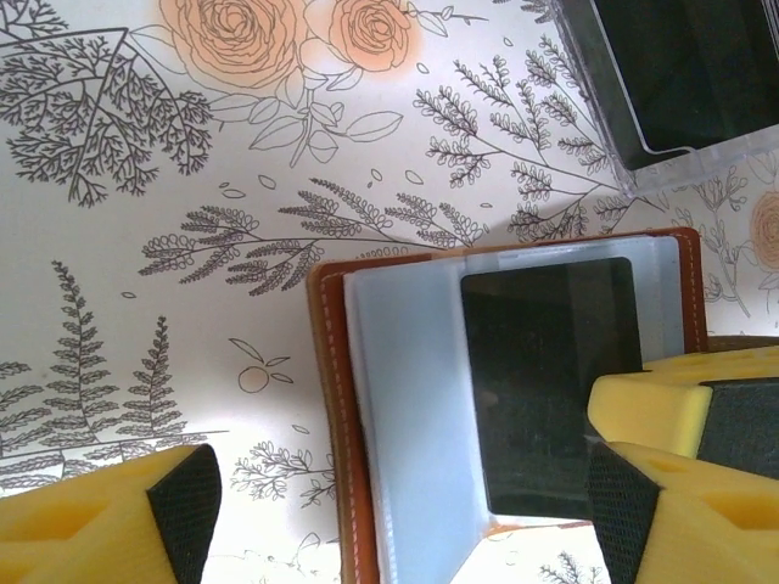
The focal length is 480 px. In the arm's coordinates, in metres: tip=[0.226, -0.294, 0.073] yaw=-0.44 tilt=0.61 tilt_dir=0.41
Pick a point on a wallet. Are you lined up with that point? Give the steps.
Wallet: pixel (402, 400)
Spot straight below the gripper: (348, 424)
Error right in the picture ~ 0.017 m
Error up in the picture ~ 0.005 m
Picture right, in the arm's axes = (cos(yaw), sin(yaw)) = (cos(-0.44), sin(-0.44)) = (0.905, -0.426)
Picture up, in the arm's axes = (-sin(yaw), cos(yaw)) = (0.426, 0.905)
Move = error right * picture right + error up * picture up = 0.017 * (0.905, -0.426) + 0.005 * (0.426, 0.905) = (0.018, -0.003) m
Goal = tip + move = (0.226, -0.294) + (0.018, -0.003) = (0.244, -0.297) m
Distance to move = sqrt(0.018**2 + (-0.003)**2) = 0.018 m
Lined up (within 0.02 m)? 0.018 < 0.02, so yes
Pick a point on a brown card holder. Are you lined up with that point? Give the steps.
Brown card holder: pixel (336, 383)
Spot straight below the gripper: (348, 424)
Error right in the picture ~ -0.003 m
Error up in the picture ~ 0.011 m
Picture right, in the arm's axes = (cos(yaw), sin(yaw)) = (cos(-0.44), sin(-0.44)) = (0.905, -0.426)
Picture up, in the arm's axes = (-sin(yaw), cos(yaw)) = (0.426, 0.905)
Move = error right * picture right + error up * picture up = -0.003 * (0.905, -0.426) + 0.011 * (0.426, 0.905) = (0.002, 0.011) m
Goal = tip + move = (0.226, -0.294) + (0.002, 0.011) = (0.228, -0.283) m
Distance to move = sqrt(0.002**2 + 0.011**2) = 0.011 m
Lined up (within 0.02 m)? 0.011 < 0.02, so yes
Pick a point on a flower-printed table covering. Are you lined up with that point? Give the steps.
Flower-printed table covering: pixel (201, 149)
Spot straight below the gripper: (348, 424)
Error right in the picture ~ -0.034 m
Error up in the picture ~ 0.076 m
Picture right, in the arm's axes = (cos(yaw), sin(yaw)) = (cos(-0.44), sin(-0.44)) = (0.905, -0.426)
Picture up, in the arm's axes = (-sin(yaw), cos(yaw)) = (0.426, 0.905)
Move = error right * picture right + error up * picture up = -0.034 * (0.905, -0.426) + 0.076 * (0.426, 0.905) = (0.002, 0.083) m
Goal = tip + move = (0.226, -0.294) + (0.002, 0.083) = (0.228, -0.211) m
Distance to move = sqrt(0.002**2 + 0.083**2) = 0.083 m
Lined up (within 0.02 m)? 0.083 >= 0.02, so no
